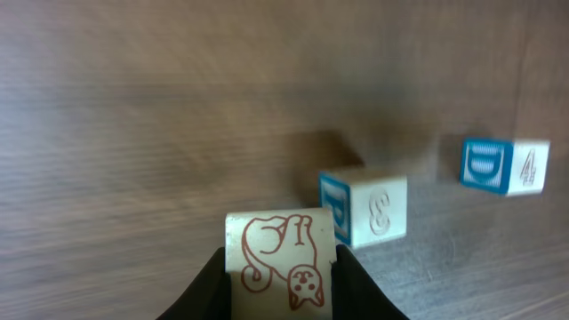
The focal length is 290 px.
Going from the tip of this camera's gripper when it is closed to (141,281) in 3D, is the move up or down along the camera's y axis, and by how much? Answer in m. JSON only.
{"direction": "down", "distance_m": 0.019}

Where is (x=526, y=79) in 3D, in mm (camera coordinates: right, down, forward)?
(163, -55, 193)

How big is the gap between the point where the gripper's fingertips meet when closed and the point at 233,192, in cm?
5.0

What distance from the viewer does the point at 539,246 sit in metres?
0.223

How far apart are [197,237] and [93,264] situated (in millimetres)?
42

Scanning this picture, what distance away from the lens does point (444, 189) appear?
180 mm

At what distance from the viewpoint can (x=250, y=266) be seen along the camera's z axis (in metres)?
0.077

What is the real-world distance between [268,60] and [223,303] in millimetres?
102

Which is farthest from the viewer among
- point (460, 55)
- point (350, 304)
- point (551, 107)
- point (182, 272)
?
point (551, 107)

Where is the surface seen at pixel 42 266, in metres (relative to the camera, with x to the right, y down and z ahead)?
(-0.096, 0.042, 0.113)

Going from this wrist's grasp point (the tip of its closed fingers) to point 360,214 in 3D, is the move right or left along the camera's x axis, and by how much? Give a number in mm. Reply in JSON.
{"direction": "right", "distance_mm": 33}

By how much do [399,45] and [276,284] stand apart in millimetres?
139

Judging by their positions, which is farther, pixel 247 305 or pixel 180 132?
pixel 180 132

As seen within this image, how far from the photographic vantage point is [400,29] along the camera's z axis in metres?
0.154

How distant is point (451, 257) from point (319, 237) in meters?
0.157

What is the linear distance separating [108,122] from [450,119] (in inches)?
7.13

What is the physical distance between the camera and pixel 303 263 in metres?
0.078

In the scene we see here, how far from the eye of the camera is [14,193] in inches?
4.20

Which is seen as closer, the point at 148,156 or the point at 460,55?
the point at 148,156

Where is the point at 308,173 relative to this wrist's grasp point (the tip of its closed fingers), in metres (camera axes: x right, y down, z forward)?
(0.012, -0.027, 0.051)

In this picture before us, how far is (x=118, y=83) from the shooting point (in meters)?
0.113

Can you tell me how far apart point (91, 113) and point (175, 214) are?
0.173ft

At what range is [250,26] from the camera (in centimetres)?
12.7

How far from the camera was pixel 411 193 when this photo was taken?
0.562ft

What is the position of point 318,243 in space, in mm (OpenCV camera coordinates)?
(9, 22, 79)

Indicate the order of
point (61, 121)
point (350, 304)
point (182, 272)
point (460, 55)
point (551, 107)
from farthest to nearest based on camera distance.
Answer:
1. point (551, 107)
2. point (460, 55)
3. point (182, 272)
4. point (61, 121)
5. point (350, 304)

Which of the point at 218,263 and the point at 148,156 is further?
the point at 148,156
